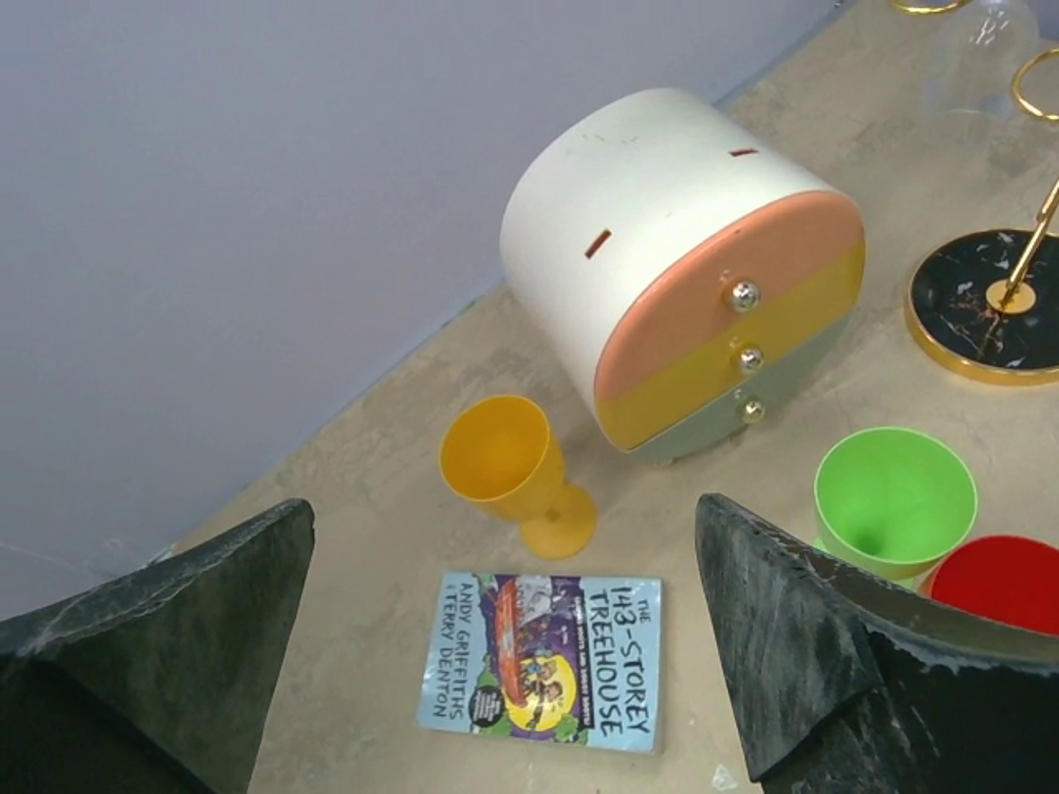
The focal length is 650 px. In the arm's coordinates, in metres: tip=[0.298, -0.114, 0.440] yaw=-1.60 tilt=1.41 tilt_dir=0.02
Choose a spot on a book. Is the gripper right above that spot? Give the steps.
Book: pixel (545, 659)
Going straight down, the gripper lands at: (696, 720)
Offset right in the picture ≈ -0.112 m
Offset up in the picture ≈ 0.048 m
Picture right, in the arm's axes = (cos(yaw), sin(yaw)) = (cos(-1.60), sin(-1.60)) = (-0.029, -1.000)
Picture up, in the arm's axes = (-sin(yaw), cos(yaw)) = (1.000, -0.029)
Move = offset right × picture right + offset up × picture up = -0.112 × (-0.029, -1.000) + 0.048 × (1.000, -0.029) = (0.051, 0.111) m
Target = tip + move = (0.298, -0.114) + (0.051, 0.111) = (0.349, -0.003) m
Length of the move = √(0.051² + 0.111²) = 0.122 m
Lined up (within 0.02 m)? 0.122 ≥ 0.02, so no
